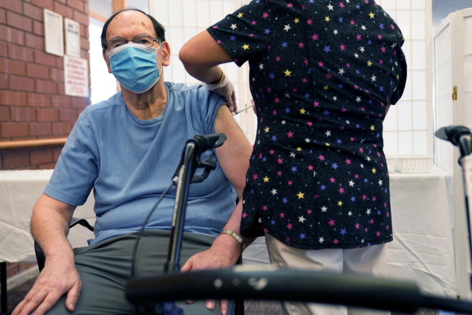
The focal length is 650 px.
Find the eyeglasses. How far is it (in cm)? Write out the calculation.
Pixel: (136, 41)
Edge pixels: (106, 43), (158, 39)
Size in the image = √((158 - 106)² + (43 - 39)²) = 52 px
Physical size ≈ 15.3 cm
Distance = focal length · physical size / size in the image = 650 · 15.3 / 52 = 191.2 cm
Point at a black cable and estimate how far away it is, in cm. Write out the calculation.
Pixel: (141, 233)
Edge pixels: (131, 276), (173, 181)
Size in the image = √((173 - 131)² + (276 - 181)²) = 104 px
Physical size ≈ 18.7 cm
Distance = focal length · physical size / size in the image = 650 · 18.7 / 104 = 116.9 cm
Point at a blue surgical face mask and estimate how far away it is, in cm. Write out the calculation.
Pixel: (135, 66)
Edge pixels: (114, 48), (154, 83)
Size in the image = √((154 - 114)² + (83 - 48)²) = 53 px
Physical size ≈ 15.8 cm
Distance = focal length · physical size / size in the image = 650 · 15.8 / 53 = 193.8 cm
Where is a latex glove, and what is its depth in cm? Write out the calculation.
Pixel: (225, 92)
Edge pixels: (204, 83), (237, 110)
Size in the image = √((237 - 204)² + (110 - 83)²) = 43 px
Physical size ≈ 12.4 cm
Distance = focal length · physical size / size in the image = 650 · 12.4 / 43 = 187.4 cm
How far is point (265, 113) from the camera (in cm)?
156.8
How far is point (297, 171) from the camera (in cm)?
150.8
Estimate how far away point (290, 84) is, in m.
1.502
